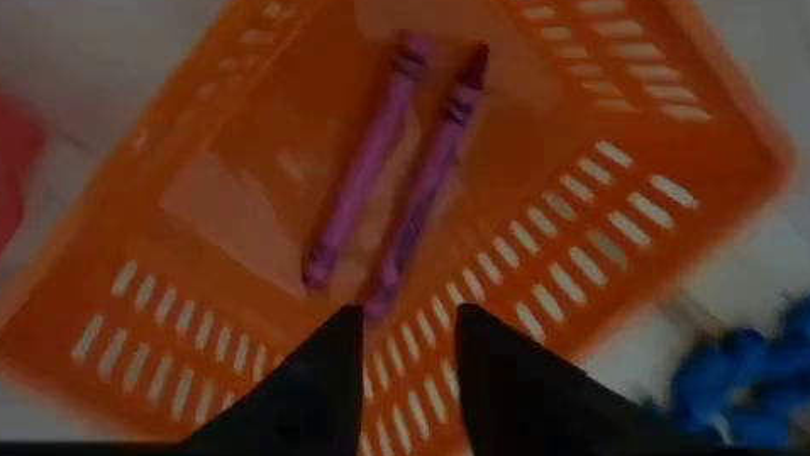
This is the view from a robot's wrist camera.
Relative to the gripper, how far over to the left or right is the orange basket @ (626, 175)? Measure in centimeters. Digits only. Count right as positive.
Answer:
+6
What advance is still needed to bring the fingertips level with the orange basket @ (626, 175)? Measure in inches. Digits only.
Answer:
2
